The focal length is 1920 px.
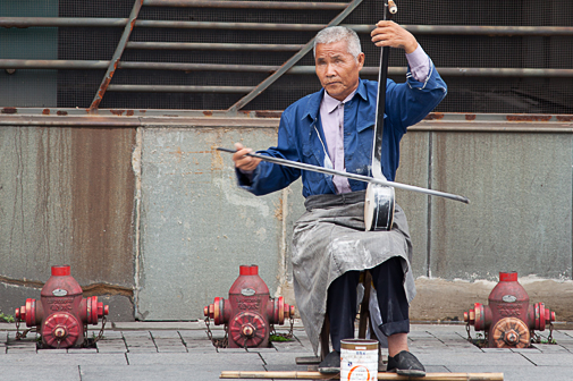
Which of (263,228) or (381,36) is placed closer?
(381,36)

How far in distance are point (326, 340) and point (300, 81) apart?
4114mm

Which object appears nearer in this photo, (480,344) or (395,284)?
(395,284)

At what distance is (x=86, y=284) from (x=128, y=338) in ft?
3.38

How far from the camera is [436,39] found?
1359 cm

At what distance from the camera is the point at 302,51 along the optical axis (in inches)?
521

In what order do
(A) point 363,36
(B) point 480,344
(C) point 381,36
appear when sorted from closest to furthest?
(C) point 381,36 < (B) point 480,344 < (A) point 363,36

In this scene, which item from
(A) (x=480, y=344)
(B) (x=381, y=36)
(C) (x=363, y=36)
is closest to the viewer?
(B) (x=381, y=36)

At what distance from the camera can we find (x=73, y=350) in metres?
10.8

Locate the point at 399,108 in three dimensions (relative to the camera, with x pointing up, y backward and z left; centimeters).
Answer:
(41, -946, -56)

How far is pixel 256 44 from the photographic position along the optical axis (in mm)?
13263

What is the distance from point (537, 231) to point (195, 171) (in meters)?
2.38

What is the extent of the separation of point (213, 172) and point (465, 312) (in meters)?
2.06

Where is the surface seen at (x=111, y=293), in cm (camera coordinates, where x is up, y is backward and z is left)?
(-68, -1273, 116)

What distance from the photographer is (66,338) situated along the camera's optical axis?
10.8 metres

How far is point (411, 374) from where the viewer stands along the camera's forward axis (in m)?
9.21

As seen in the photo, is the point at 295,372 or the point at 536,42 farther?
the point at 536,42

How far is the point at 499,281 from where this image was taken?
37.2 ft

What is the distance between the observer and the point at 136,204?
12745mm

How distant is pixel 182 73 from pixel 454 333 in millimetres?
2692

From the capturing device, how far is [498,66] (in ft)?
44.7

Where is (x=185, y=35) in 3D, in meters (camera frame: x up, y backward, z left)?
(1.07, -13.25, 0.70)

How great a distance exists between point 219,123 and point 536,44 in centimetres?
240
